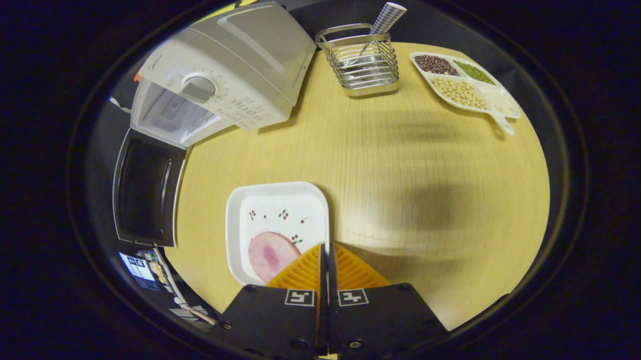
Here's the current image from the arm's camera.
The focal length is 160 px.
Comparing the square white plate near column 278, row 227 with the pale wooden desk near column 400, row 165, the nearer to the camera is the pale wooden desk.
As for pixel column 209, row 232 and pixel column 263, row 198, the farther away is pixel column 209, row 232.
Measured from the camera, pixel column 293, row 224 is 163 millimeters away.
